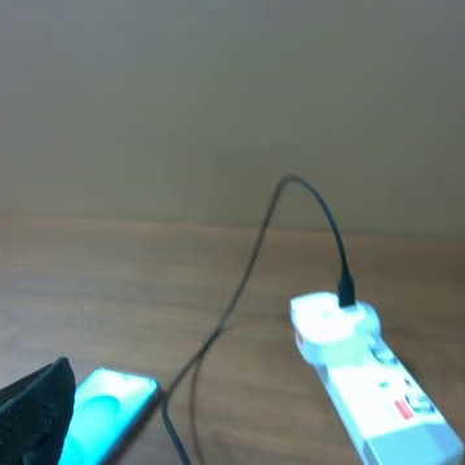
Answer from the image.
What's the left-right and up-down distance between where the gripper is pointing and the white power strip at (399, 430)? right by 3.3 inches and down by 6.7 inches
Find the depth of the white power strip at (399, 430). around 11.2 inches
